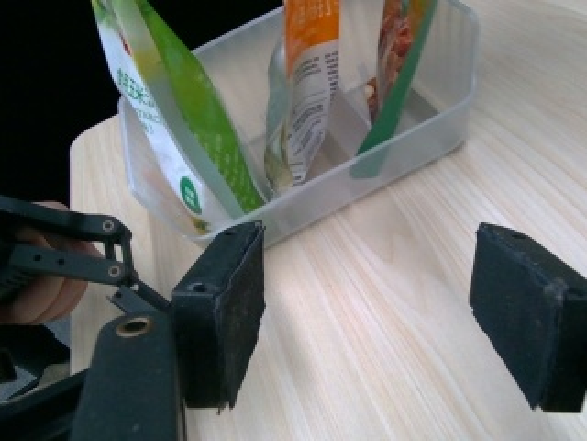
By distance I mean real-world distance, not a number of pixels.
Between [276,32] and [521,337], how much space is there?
309 mm

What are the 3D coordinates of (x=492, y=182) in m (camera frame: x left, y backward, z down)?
(-0.141, -0.271, -0.027)

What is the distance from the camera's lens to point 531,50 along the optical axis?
332mm

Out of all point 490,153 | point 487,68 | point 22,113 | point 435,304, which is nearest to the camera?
point 435,304

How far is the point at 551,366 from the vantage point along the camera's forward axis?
2.71 inches

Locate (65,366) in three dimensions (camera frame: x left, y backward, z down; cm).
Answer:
(23.1, -42.6, 14.9)

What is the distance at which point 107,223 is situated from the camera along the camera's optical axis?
194 millimetres

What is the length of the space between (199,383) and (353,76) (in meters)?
0.35

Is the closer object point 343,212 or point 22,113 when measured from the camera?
point 343,212

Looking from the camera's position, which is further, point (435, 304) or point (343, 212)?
point (343, 212)

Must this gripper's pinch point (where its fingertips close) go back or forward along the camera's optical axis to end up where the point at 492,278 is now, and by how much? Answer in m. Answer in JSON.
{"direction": "back", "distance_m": 0.021}

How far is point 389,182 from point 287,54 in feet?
0.39

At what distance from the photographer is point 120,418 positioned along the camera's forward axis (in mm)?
51

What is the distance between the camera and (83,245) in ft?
0.68

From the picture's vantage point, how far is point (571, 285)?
6.7cm

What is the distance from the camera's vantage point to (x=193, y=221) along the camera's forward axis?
0.913ft

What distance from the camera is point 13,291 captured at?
208 mm

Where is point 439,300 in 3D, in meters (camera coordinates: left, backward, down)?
(-0.090, -0.237, 0.049)

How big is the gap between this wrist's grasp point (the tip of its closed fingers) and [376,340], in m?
0.15

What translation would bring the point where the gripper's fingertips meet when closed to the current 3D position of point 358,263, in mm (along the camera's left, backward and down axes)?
(-26, -160, 23)

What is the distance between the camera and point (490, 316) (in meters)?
0.09

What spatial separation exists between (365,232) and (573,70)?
0.22 m

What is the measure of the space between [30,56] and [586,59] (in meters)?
0.97

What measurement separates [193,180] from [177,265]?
0.10 metres

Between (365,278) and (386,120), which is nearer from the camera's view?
(386,120)

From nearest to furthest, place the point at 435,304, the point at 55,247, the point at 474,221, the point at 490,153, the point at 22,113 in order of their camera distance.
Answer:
the point at 55,247 < the point at 435,304 < the point at 474,221 < the point at 490,153 < the point at 22,113

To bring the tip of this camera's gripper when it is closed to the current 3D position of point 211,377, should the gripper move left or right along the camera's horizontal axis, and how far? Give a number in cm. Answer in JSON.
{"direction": "left", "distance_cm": 3.3}
